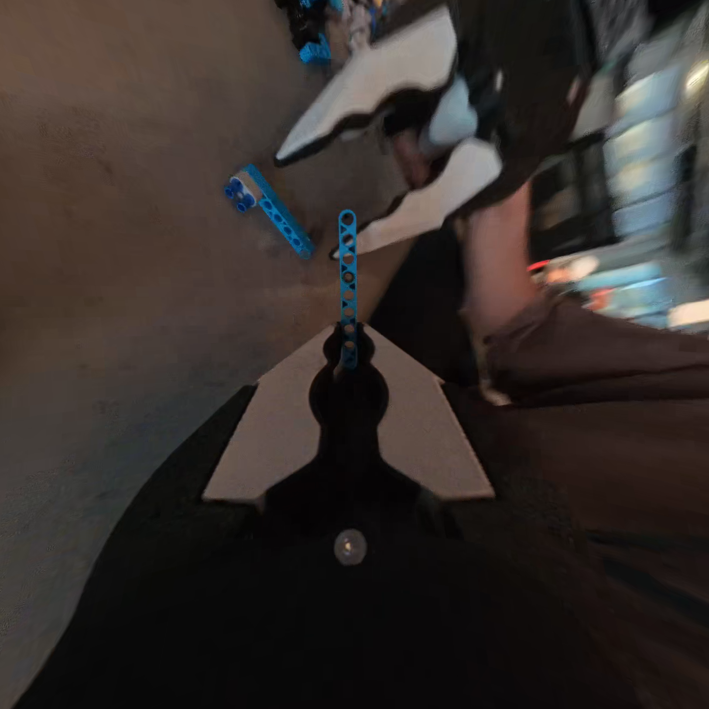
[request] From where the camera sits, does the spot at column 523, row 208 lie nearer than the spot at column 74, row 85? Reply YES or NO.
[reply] NO
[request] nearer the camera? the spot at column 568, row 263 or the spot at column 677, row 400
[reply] The spot at column 677, row 400
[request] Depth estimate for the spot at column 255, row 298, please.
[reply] 6.0 in
